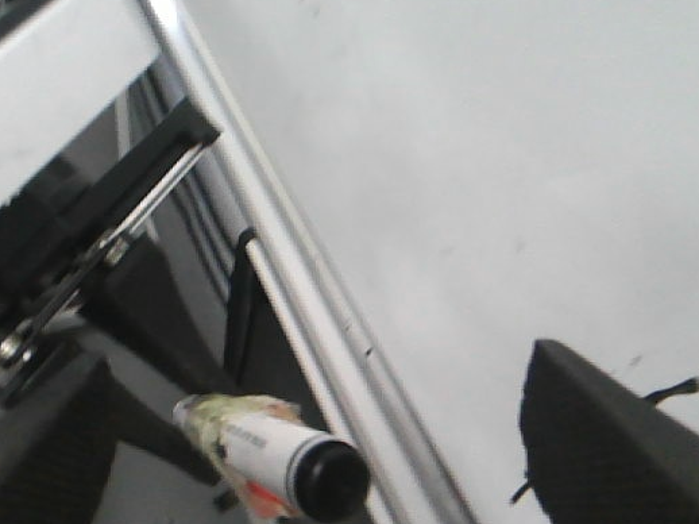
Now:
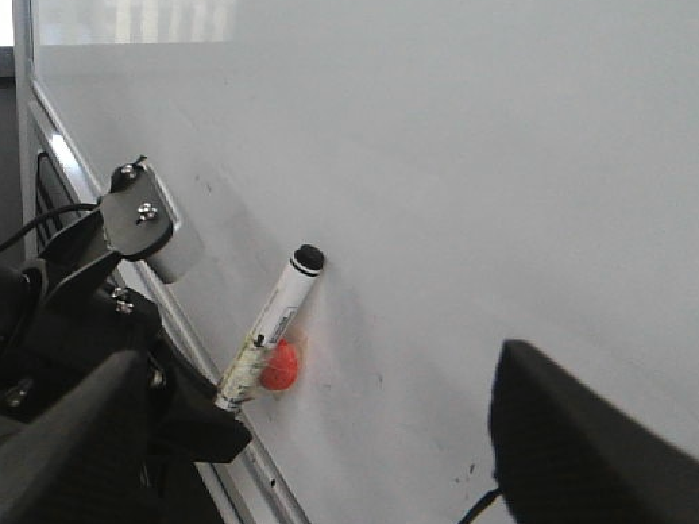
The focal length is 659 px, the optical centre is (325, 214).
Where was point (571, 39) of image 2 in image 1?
out of view
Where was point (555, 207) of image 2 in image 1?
out of view
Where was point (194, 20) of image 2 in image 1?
out of view
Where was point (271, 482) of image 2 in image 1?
[366, 353]
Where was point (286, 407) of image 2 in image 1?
[391, 271]
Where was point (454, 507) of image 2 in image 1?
hidden
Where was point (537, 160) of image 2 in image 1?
out of view
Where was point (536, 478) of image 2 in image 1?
on the gripper
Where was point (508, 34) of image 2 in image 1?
out of view
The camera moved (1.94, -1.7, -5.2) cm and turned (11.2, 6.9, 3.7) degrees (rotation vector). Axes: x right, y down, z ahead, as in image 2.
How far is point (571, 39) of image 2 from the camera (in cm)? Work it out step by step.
In image 1: out of view, so can't triangulate
Depth by eye ~ 18.8 cm
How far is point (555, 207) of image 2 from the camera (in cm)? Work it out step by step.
In image 1: out of view, so can't triangulate
Depth by eye ~ 20.0 cm
